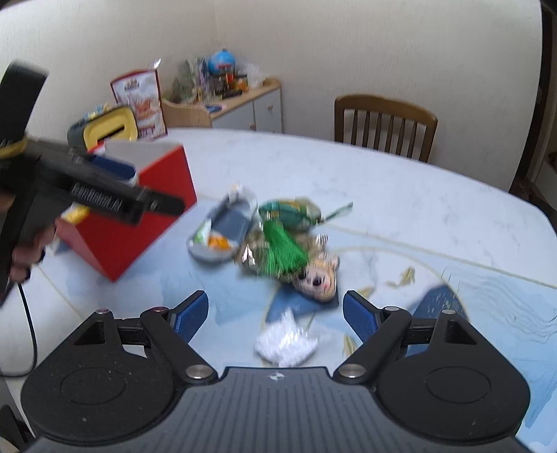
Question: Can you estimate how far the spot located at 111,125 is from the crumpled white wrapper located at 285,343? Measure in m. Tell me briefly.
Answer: roughly 0.710 m

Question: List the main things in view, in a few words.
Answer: White table, wooden chair, red box, crumpled white item, pile of colourful objects, black gripper

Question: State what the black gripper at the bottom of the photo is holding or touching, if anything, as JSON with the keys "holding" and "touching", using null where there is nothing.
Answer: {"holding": null, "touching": null}

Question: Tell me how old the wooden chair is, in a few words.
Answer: Can't tell from the photo.

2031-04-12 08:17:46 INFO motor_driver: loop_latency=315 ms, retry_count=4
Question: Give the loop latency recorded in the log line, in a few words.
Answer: 315 ms

